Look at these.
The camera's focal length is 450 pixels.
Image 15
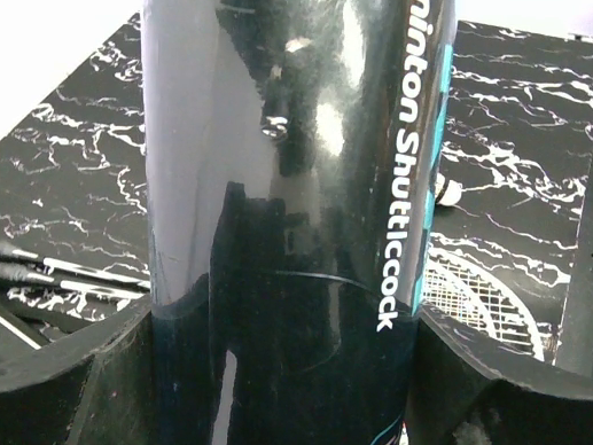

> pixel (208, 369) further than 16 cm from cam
Nope
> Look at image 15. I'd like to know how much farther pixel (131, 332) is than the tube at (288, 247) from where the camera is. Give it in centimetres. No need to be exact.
Approximately 2 cm
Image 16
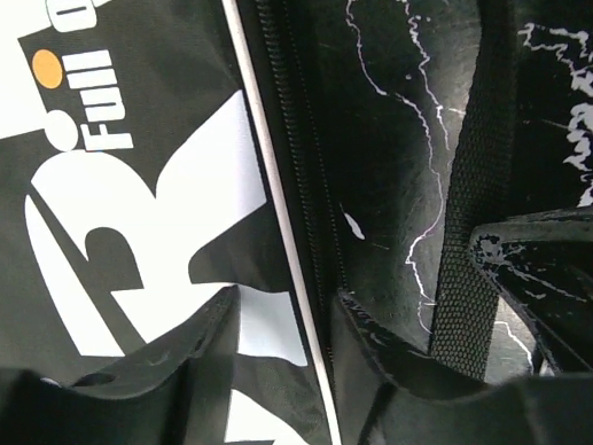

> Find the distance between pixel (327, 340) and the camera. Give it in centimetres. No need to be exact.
Approximately 14 cm
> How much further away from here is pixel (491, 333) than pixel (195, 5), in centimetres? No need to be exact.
Approximately 3 cm
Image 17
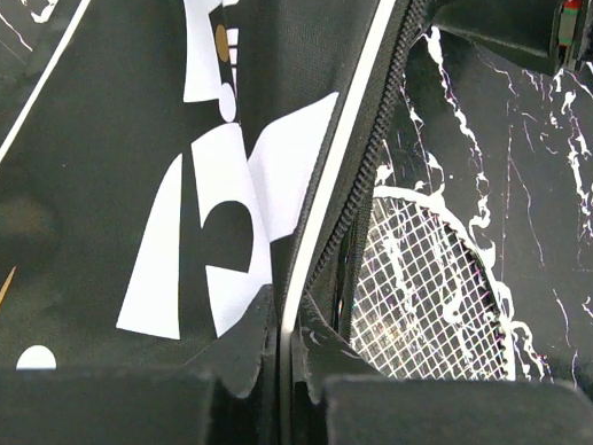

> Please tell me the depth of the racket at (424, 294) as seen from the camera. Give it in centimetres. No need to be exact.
Approximately 31 cm
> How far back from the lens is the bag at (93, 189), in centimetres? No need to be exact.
Approximately 23 cm
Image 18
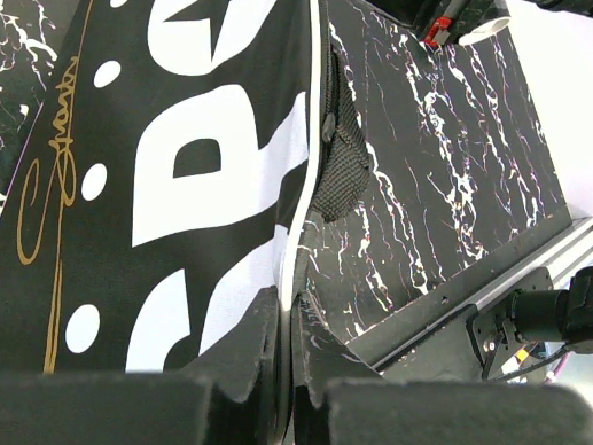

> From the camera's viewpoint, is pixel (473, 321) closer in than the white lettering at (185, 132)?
Nope
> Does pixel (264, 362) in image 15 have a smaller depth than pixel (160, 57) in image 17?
Yep
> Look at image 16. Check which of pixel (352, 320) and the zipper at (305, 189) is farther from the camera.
The zipper at (305, 189)
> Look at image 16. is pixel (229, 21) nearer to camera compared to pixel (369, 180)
Yep
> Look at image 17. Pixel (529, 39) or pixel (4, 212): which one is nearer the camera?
Pixel (4, 212)
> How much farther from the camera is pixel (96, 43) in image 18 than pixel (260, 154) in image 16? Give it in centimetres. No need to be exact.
14 cm
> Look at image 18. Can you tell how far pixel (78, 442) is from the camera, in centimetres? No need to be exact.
Approximately 3 cm
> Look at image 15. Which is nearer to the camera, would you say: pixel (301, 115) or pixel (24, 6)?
Pixel (301, 115)
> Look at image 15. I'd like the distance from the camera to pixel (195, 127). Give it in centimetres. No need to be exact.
Approximately 8 cm
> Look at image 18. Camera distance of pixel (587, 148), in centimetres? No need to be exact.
Approximately 74 cm
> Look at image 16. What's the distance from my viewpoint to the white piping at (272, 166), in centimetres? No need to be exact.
Approximately 12 cm
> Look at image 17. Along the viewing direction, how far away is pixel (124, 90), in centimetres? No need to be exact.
Approximately 23 cm
